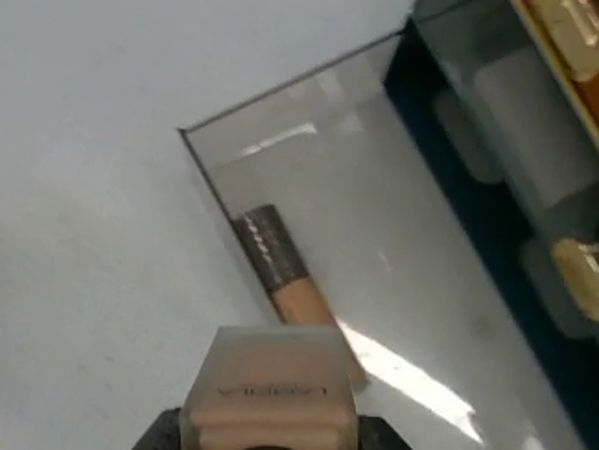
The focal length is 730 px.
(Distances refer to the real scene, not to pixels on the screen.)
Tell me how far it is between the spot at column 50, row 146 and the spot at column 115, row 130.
Approx. 39 mm.
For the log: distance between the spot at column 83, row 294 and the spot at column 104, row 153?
Approx. 85 mm.
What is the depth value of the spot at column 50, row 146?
Approx. 433 mm.
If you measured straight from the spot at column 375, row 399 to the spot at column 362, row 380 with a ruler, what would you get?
Approx. 14 mm.
